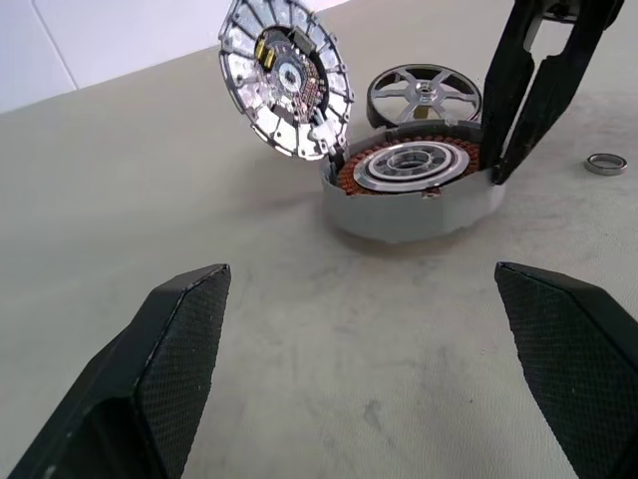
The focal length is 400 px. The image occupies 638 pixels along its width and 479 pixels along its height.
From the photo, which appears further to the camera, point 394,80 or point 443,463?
point 394,80

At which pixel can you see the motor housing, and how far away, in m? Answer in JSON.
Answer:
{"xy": [409, 218], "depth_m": 0.176}

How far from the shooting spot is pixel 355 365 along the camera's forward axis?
139 millimetres

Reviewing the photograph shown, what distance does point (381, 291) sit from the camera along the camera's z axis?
16.4cm

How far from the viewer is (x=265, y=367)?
14.6 cm

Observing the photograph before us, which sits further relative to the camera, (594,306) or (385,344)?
(385,344)

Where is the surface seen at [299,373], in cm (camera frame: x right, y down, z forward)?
(-0.7, 4.7, 14.1)

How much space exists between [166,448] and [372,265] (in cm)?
12.6

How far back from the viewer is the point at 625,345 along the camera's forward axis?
0.062 m

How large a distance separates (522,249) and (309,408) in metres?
0.111

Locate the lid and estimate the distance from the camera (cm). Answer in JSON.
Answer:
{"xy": [284, 81], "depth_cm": 19.0}

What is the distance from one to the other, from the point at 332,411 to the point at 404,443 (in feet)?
0.080

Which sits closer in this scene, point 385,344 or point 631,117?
point 385,344

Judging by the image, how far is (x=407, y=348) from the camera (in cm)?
14.1

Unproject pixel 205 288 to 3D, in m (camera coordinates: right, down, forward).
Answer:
(-0.024, 0.010, 0.082)

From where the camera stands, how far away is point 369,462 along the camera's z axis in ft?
0.372

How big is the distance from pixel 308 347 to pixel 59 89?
1.992 feet

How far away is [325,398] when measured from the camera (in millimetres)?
131

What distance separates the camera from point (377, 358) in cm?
14.0
